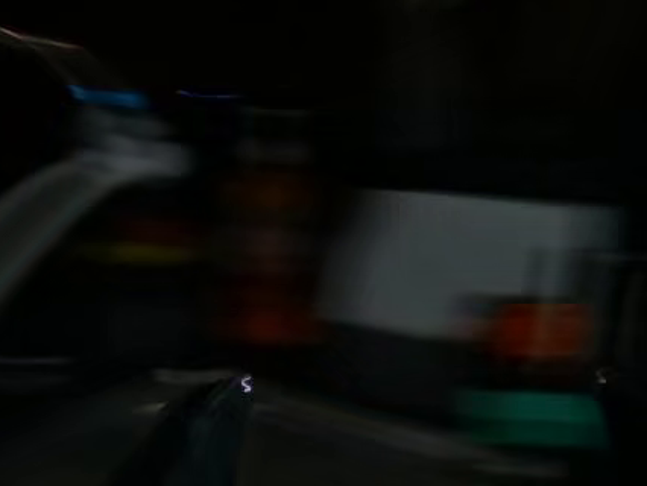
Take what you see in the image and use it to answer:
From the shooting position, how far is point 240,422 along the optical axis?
98mm

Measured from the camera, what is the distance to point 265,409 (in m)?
0.637

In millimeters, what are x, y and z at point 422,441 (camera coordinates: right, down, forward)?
(94, 186, 560)

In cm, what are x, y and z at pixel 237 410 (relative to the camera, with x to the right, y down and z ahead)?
(-1.3, 2.6, 9.6)

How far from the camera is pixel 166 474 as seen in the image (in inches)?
2.96

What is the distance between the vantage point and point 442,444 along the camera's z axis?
551 mm

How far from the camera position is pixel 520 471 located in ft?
1.652

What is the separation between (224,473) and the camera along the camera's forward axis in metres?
0.088

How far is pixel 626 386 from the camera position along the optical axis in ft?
0.285

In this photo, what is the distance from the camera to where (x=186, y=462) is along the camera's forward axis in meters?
0.078

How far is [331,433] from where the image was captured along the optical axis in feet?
1.963
